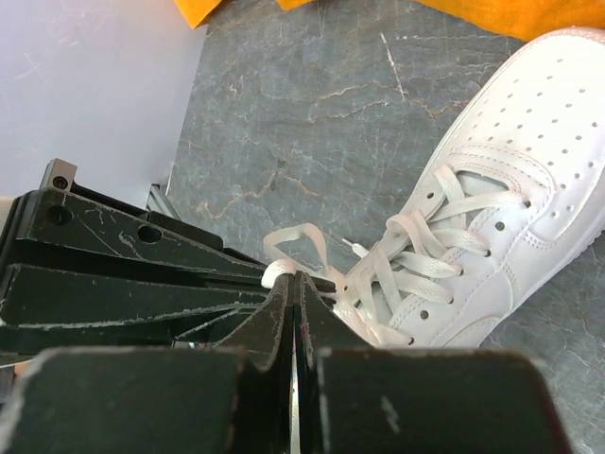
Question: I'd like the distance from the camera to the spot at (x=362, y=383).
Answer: 3.2 centimeters

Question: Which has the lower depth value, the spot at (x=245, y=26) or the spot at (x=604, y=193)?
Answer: the spot at (x=604, y=193)

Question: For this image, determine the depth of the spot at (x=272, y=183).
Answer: 41.3 centimeters

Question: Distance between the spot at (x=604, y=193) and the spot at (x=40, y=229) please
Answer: 23.0 centimeters

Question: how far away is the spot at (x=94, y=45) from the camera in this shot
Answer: 52.9 centimeters

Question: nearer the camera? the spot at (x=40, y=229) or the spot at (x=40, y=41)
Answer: the spot at (x=40, y=229)

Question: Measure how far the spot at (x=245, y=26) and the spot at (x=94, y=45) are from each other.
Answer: 23.5 centimeters

